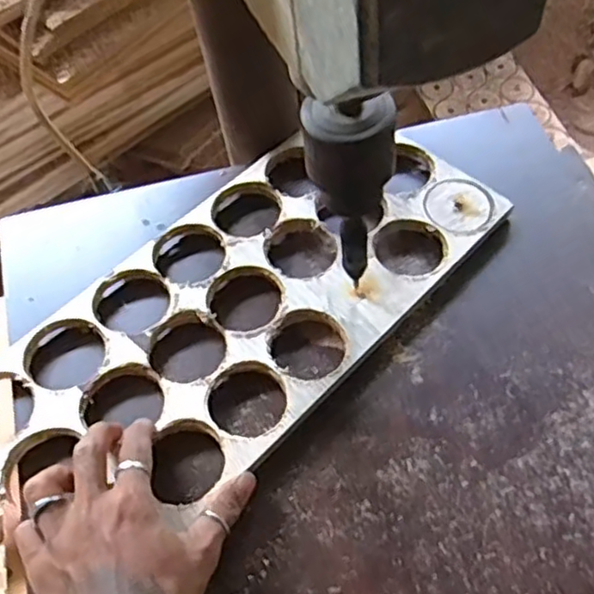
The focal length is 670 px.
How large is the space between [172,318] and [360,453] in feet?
0.564

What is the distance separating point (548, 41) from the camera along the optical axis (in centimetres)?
132.0

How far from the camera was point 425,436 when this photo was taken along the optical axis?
44.1 centimetres

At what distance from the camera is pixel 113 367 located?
47.5 centimetres

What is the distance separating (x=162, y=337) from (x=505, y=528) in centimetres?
27.7

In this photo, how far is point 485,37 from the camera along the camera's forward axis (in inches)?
8.57

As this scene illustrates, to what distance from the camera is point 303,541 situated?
0.405 metres

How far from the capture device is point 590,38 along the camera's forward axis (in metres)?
1.319

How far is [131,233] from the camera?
56.5 cm

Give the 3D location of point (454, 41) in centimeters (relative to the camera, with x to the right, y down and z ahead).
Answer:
(5.1, -7.9, 21.3)

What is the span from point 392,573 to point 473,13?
314 mm

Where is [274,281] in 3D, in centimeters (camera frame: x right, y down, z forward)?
(-1.4, -0.9, 51.2)

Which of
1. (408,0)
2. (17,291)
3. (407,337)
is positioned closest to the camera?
(408,0)

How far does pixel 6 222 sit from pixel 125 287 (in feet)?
0.435

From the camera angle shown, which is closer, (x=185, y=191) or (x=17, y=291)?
(x=17, y=291)

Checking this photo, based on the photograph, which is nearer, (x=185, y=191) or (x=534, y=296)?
(x=534, y=296)

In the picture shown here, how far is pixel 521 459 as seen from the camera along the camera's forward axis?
16.83 inches

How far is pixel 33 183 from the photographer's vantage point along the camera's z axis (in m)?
1.148

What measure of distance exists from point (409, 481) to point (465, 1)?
0.999ft

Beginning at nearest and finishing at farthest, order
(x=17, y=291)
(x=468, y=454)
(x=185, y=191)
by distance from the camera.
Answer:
(x=468, y=454), (x=17, y=291), (x=185, y=191)

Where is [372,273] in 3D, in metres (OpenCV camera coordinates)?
(0.059, -0.015, 0.495)

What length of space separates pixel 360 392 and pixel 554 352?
147mm

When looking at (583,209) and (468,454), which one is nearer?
(468,454)
